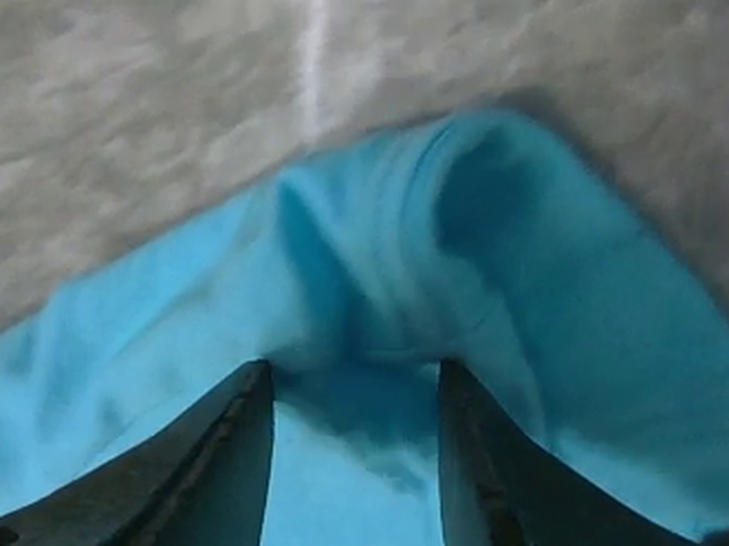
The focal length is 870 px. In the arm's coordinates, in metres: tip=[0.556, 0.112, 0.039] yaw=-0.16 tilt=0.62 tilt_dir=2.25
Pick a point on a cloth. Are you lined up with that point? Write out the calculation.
Cloth: at (457, 238)
Going straight down, the gripper lands at: (367, 365)
Gap right in the picture ≈ 0.015 m
Gap up in the picture ≈ 0.028 m
Picture right, in the arm's axes = (cos(yaw), sin(yaw)) = (cos(-0.16), sin(-0.16)) = (0.987, -0.159)
Picture up, in the arm's axes = (-sin(yaw), cos(yaw)) = (0.159, 0.987)
Move = gap right · picture right + gap up · picture up = 0.015 · (0.987, -0.159) + 0.028 · (0.159, 0.987) = (0.019, 0.025) m
Goal = tip + move = (0.556, 0.112) + (0.019, 0.025) = (0.575, 0.137) m
Distance to move = √(0.019² + 0.025²) = 0.031 m
Lined up (within 0.02 m)? 0.031 ≥ 0.02, so no
